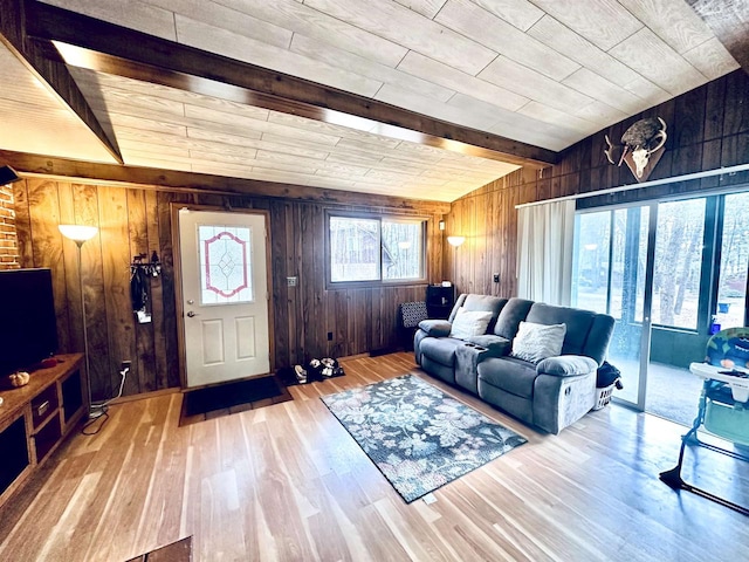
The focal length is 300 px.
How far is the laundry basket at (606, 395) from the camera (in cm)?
293.6
